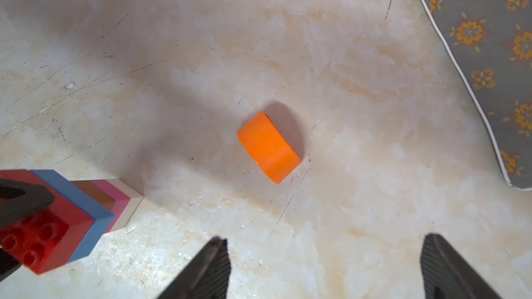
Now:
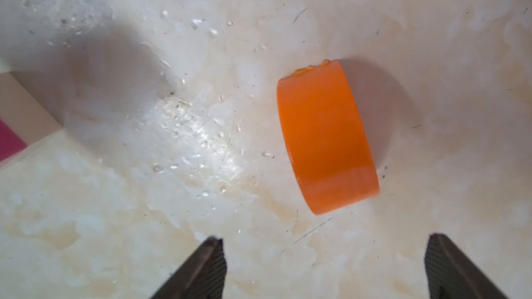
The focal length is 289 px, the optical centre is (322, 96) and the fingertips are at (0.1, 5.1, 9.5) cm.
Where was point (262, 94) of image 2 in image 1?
[233, 141]
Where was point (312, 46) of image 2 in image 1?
[250, 110]
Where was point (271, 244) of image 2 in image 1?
[263, 230]
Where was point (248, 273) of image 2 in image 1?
[256, 257]
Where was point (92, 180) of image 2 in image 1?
[159, 224]
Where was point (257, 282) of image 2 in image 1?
[263, 263]
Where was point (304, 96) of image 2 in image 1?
[253, 133]
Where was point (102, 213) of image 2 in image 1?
[165, 245]
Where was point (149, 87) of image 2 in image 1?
[181, 160]
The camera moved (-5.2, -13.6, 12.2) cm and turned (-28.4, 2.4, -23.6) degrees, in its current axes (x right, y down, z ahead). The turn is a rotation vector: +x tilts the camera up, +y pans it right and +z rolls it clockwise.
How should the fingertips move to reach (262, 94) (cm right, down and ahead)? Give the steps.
Match in image 1: (233, 141)
Lens distortion: small
Corrected for the turn = (233, 141) rotated by (28.4, -2.4, 23.6) degrees = (232, -51)
Parallax in y = -51 − 94 = -145 px
Pixels from centre = -51 − 96 = -147 px
Depth = (focal length × move down − pixels from centre × move ahead) / parallax = (289 × (-13.6) − (-147) × 12.2) / (-145) = (-3930.4 − (-1793.4)) / (-145) = -2137 / (-145) = 14.7 cm
Right of the camera = (x − centre x) × depth / focal length = (262 − 322) × 14.7 / 289 = -3.1 cm
Down from the camera = (y − centre y) × depth / focal length = (94 − 96) × 14.7 / 289 = -0.1 cm
From the fingertips = (right, down, depth) − fingertips = (-3.1, -0.1, 14.7) − (0.1, 5.1, 9.5) = (-3.2, -5.2, 5.2) cm
Would closing now pinch that exact spot? no
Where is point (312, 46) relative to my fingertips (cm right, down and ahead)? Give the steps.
Match in image 1: (250, 110)
Lens distortion: small
Corrected for the turn = (250, 110) rotated by (28.4, -2.4, 23.6) degrees = (259, -79)
Parallax in y = -79 − 46 = -125 px
Pixels from centre = -79 − 96 = -175 px
Depth = (focal length × move down − pixels from centre × move ahead) / parallax = (289 × (-13.6) − (-175) × 12.2) / (-125) = (-3930.4 − (-2135)) / (-125) = -1795.4 / (-125) = 14.4 cm
Right of the camera ≈ -0.5 cm
Down from the camera ≈ -2.3 cm
From the fingertips = (right, down, depth) − fingertips = (-0.5, -2.3, 14.4) − (0.1, 5.1, 9.5) = (-0.6, -7.4, 4.9) cm
Would closing now pinch that exact spot? no
